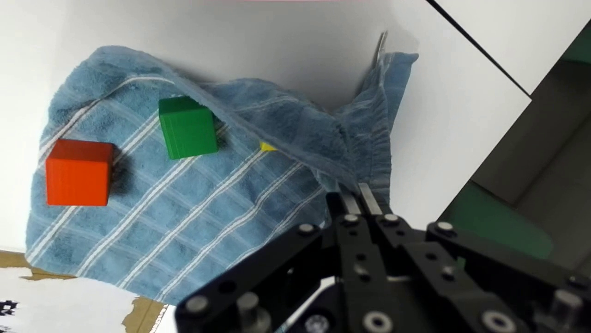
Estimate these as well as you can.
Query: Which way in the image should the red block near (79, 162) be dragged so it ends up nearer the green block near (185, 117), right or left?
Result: right
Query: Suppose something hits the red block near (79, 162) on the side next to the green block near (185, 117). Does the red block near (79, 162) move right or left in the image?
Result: left
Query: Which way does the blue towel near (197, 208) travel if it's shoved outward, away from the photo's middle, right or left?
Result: left
